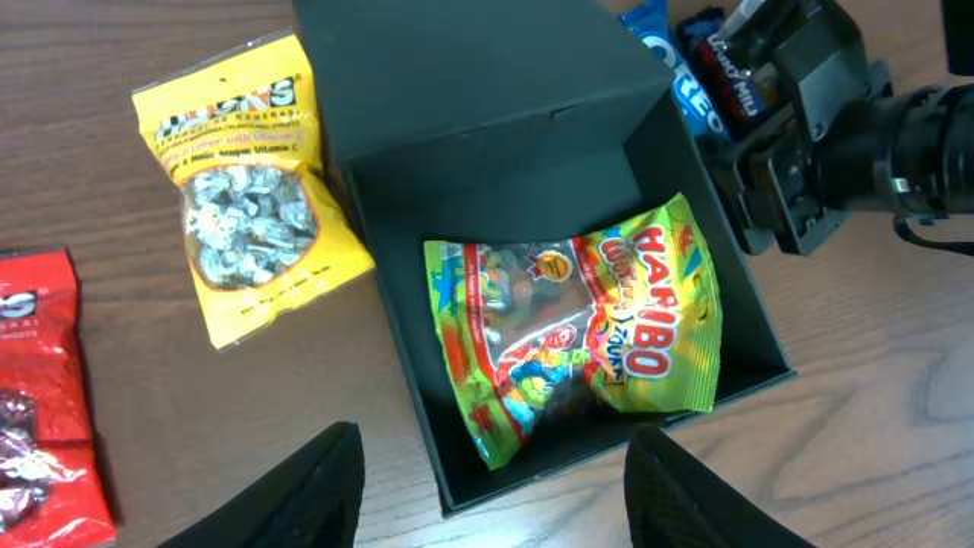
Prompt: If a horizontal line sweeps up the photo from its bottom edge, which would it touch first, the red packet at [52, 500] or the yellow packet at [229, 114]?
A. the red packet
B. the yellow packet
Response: A. the red packet

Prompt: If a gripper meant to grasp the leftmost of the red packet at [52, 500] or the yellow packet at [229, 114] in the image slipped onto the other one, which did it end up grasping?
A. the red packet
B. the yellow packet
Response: B. the yellow packet

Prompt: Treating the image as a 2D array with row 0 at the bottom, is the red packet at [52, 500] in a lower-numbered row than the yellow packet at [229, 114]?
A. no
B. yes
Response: B. yes

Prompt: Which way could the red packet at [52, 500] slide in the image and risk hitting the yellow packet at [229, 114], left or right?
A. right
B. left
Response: A. right

